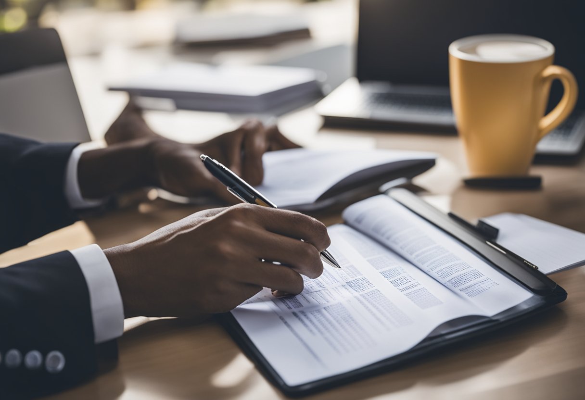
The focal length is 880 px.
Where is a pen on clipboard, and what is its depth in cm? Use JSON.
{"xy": [248, 194], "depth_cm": 69.7}
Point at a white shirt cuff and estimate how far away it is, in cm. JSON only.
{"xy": [101, 292], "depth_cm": 62.0}
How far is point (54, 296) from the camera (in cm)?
60.8
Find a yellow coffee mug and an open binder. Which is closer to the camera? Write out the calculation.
Yellow coffee mug: pixel (505, 100), depth ≈ 81.8 cm
Open binder: pixel (433, 341), depth ≈ 59.8 cm
Comparison: 59.8 < 81.8
Answer: open binder
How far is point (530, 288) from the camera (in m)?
0.64
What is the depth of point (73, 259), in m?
0.63
